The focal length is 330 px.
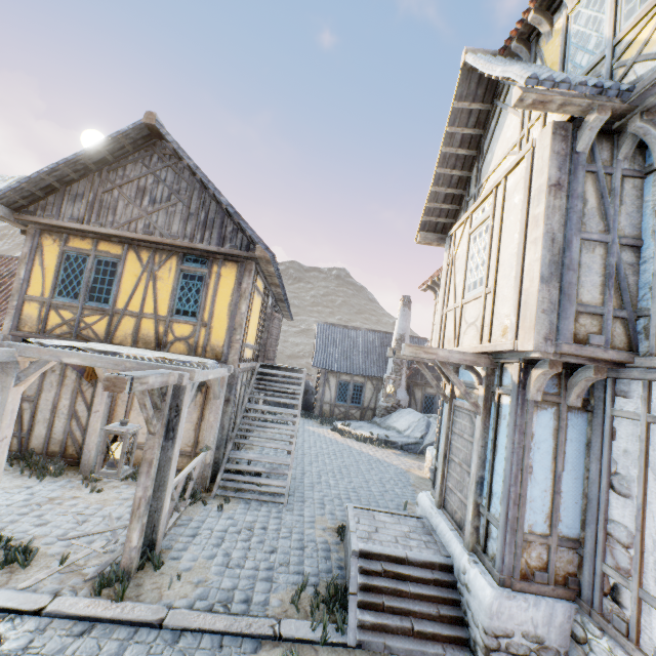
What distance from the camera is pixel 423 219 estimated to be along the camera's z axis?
8359 mm

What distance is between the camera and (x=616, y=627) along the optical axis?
357 centimetres

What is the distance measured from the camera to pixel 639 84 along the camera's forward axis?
366cm

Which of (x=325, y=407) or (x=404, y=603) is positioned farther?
(x=325, y=407)

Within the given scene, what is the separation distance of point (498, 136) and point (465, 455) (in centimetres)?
608

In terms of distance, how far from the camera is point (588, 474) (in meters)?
4.20

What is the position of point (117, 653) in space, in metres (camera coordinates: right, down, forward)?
(-2.32, 3.59, 3.61)

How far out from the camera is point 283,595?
487cm

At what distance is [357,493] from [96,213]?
10.2 meters

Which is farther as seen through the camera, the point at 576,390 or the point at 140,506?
the point at 140,506

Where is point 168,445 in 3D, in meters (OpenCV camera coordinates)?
(-2.62, 1.93, 5.39)

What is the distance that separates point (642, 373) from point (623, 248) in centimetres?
152

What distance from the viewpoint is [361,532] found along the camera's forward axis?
5543mm

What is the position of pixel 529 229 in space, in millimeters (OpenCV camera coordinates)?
(2715, -1333, 4422)

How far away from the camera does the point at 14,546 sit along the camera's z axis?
4.79m

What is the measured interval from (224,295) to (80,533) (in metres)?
5.61

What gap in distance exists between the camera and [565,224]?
4.07 metres

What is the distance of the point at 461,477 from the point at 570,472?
1.77 meters

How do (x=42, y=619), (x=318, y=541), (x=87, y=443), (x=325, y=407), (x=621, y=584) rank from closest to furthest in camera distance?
1. (x=621, y=584)
2. (x=42, y=619)
3. (x=318, y=541)
4. (x=87, y=443)
5. (x=325, y=407)

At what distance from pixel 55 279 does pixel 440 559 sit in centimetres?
1061

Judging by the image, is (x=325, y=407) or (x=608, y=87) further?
(x=325, y=407)

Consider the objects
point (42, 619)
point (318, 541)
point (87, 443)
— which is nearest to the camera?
point (42, 619)

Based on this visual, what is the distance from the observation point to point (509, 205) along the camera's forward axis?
16.7ft
